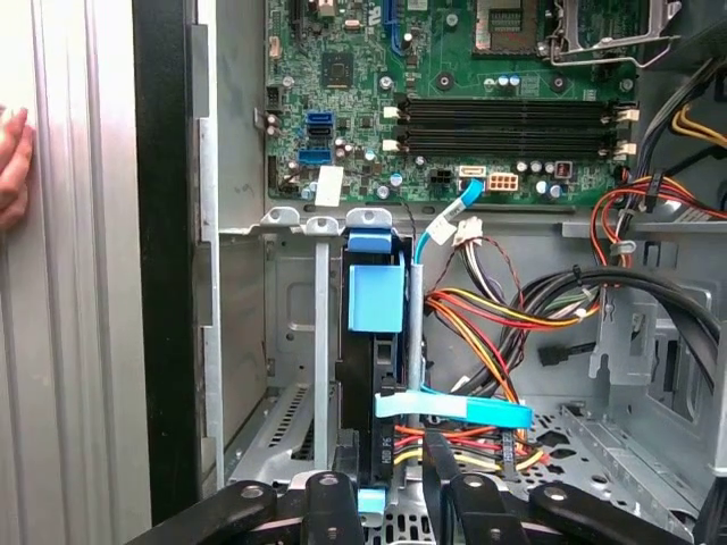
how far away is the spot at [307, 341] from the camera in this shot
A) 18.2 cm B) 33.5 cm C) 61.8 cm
B
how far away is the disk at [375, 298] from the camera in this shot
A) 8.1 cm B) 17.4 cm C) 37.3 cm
B
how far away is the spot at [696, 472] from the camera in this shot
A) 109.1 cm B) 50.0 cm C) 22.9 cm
C
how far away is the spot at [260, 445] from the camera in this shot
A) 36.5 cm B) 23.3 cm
B
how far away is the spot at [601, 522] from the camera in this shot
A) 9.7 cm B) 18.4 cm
A
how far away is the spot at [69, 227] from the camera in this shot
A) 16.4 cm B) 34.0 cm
B
